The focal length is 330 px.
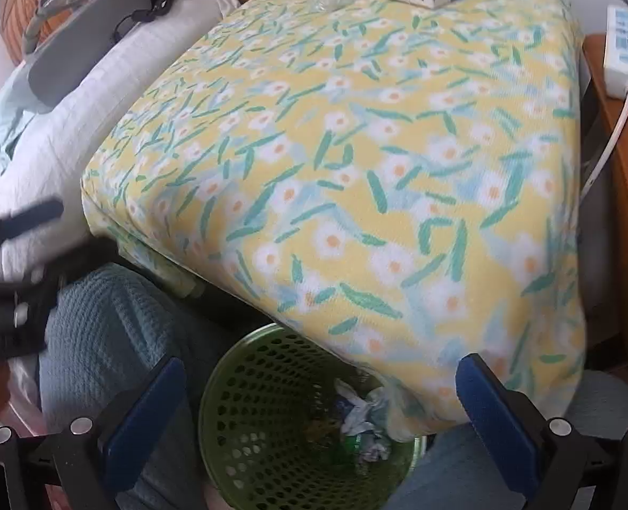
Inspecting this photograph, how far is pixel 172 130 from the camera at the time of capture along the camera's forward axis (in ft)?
0.79

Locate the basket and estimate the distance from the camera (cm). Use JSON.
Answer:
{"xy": [266, 425], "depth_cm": 47.2}

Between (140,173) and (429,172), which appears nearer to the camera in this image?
(429,172)

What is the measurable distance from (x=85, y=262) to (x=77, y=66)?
409 millimetres

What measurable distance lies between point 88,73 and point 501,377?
57.1 centimetres

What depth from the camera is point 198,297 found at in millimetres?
392

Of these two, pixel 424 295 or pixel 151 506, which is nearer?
pixel 424 295

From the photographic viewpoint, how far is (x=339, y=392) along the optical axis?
0.51 metres

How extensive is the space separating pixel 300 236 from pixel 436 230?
0.06 meters

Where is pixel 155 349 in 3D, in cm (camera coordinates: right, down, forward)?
(-15.7, 9.2, 29.0)

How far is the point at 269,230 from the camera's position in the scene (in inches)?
6.46

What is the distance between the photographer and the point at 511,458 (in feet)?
0.20

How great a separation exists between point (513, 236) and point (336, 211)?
0.272ft

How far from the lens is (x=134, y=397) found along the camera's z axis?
0.08 metres

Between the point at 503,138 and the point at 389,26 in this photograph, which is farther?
the point at 389,26

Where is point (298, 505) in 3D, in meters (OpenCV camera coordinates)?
(-0.022, 0.329, 0.341)

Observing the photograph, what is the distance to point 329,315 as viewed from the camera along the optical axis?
14.2 cm

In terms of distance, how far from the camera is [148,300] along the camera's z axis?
0.31 meters
